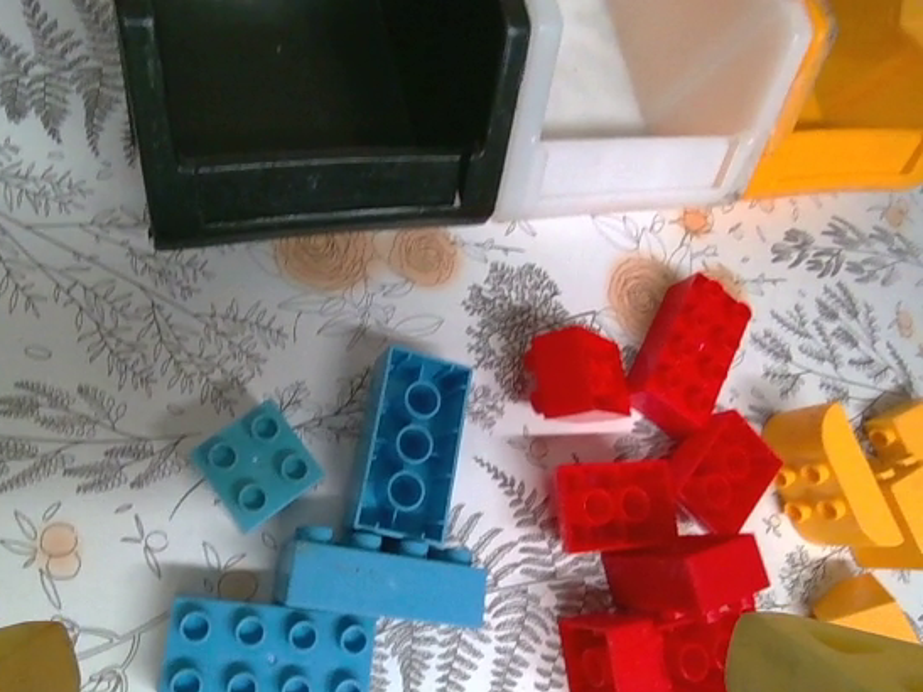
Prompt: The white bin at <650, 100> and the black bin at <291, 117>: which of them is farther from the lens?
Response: white bin

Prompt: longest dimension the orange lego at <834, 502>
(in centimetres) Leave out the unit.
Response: 6

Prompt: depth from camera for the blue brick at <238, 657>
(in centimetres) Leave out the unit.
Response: 20

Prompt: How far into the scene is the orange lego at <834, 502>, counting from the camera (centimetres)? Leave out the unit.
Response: 27

